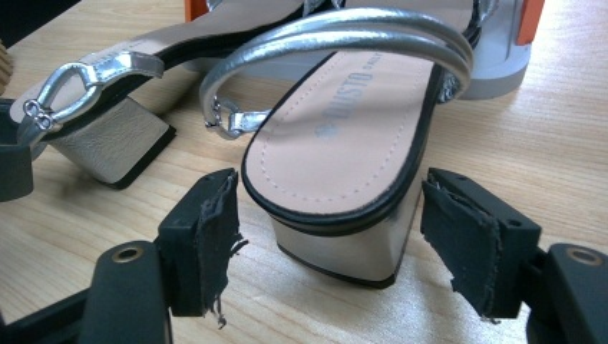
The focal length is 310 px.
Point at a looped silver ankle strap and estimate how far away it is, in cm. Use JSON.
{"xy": [321, 32], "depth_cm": 7.2}
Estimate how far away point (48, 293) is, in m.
0.146
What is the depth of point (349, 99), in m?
0.101
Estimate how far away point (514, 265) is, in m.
0.063
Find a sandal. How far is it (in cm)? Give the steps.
Pixel: (330, 175)
Edges: (215, 67), (423, 146)
Size in the image = √((423 − 215)² + (146 − 67)²) = 222 px
True size ≈ 5.9 cm
Distance from the camera = focal length × true size / size in the image = 310 × 5.9 / 222 = 8.2 cm
